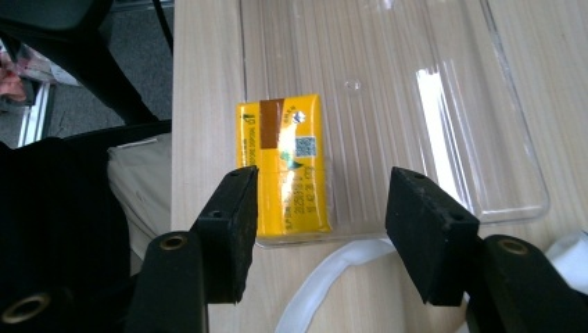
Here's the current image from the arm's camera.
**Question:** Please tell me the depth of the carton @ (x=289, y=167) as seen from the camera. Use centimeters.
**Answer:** 13.3cm

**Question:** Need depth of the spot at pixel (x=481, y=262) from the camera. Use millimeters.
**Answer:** 65mm

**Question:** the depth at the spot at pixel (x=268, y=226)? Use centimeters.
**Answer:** 12.9cm

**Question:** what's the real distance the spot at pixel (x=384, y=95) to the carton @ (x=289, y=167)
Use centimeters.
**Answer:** 16.0cm

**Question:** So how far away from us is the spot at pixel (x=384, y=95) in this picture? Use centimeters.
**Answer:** 25.7cm

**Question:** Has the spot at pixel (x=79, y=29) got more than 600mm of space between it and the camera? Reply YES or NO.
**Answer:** NO

